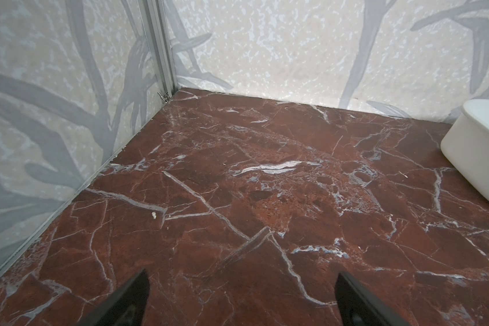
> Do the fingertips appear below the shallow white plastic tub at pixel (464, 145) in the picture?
Yes.
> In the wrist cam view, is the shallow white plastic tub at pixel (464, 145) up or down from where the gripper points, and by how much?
0.1 cm up.
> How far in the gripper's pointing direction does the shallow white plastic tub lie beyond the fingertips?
18.2 cm more.
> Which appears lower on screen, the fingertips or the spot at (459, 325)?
In the camera image, the spot at (459, 325) appears lower than the fingertips.
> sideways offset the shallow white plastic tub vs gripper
It comes to 29.8 cm to the right.
